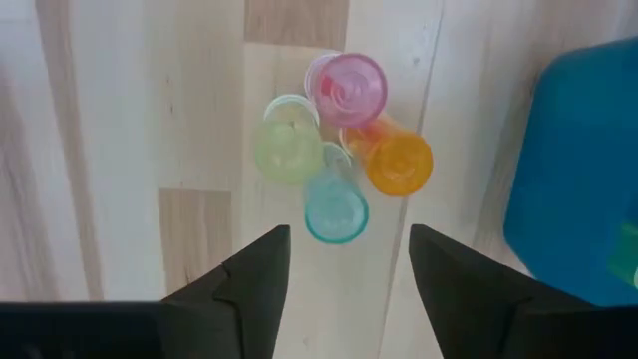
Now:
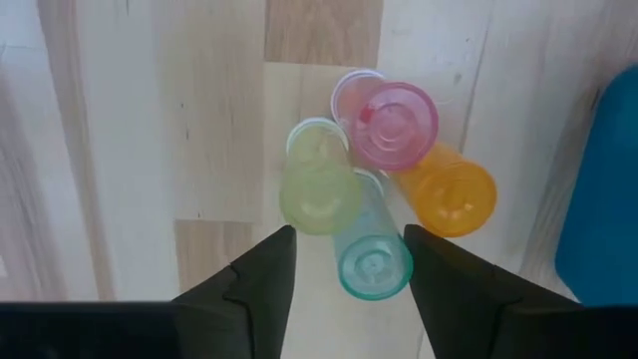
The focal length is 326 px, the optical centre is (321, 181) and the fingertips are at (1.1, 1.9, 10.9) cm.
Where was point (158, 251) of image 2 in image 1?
[142, 219]
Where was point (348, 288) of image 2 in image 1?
[314, 233]
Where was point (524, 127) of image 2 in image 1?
[474, 108]
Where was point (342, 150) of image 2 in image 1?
[313, 124]
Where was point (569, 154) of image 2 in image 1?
[512, 135]
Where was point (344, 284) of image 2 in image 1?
[310, 229]
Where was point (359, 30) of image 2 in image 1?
[329, 17]
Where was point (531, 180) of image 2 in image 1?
[481, 158]
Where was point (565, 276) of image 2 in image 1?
[513, 244]
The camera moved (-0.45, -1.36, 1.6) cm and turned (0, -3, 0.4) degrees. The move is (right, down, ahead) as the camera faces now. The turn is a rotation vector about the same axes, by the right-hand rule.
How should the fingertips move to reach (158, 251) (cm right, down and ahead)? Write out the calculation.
Match in image 1: (142, 219)
Lens distortion: small
Without the rotation = (142, 219) rotated by (0, 3, -0.4) degrees = (164, 219)
Parallax in y = 219 - 251 = -32 px
Pixels from centre = 219 - 181 = 38 px
Depth = (focal length * move down - pixels from centre * move ahead) / parallax = (326 * (-1.36) - 38 * 1.6) / (-32) = (-443.36 - 60.8) / (-32) = -504.16 / (-32) = 15.8 cm
Right of the camera = (x - centre x) * depth / focal length = (158 - 321) * 15.8 / 326 = -7.9 cm
Down from the camera = (y - centre y) * depth / focal length = (251 - 181) * 15.8 / 326 = 3.4 cm
Offset = (right, down, depth) - fingertips = (-7.9, 3.4, 15.8) - (1.1, 1.9, 10.9) = (-9.0, 1.5, 4.9) cm
Between the fingers? no
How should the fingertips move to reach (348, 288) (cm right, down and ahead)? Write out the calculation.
Match in image 1: (314, 233)
Lens distortion: small
Without the rotation = (314, 233) rotated by (0, 3, -0.4) degrees = (331, 233)
Parallax in y = 233 - 288 = -55 px
Pixels from centre = 233 - 181 = 52 px
Depth = (focal length * move down - pixels from centre * move ahead) / parallax = (326 * (-1.36) - 52 * 1.6) / (-55) = (-443.36 - 83.2) / (-55) = -526.56 / (-55) = 9.6 cm
Right of the camera = (x - centre x) * depth / focal length = (348 - 321) * 9.6 / 326 = 0.8 cm
Down from the camera = (y - centre y) * depth / focal length = (288 - 181) * 9.6 / 326 = 3.2 cm
Offset = (right, down, depth) - fingertips = (0.8, 3.2, 9.6) - (1.1, 1.9, 10.9) = (-0.3, 1.3, -1.3) cm
Between the fingers? yes
